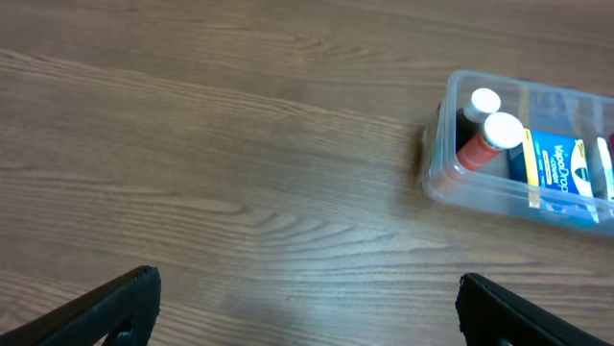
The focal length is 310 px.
the spot at column 305, row 280 to the spot at column 450, row 240 dist (cm) = 18
camera depth of the spot at column 33, row 111 (cm) = 41
lens-to-spot at column 236, row 86 distance (cm) = 44
greater camera distance (the spot at column 450, row 240, the spot at column 391, row 83) = spot at column 391, row 83
depth to the spot at column 216, row 98 (cm) = 43
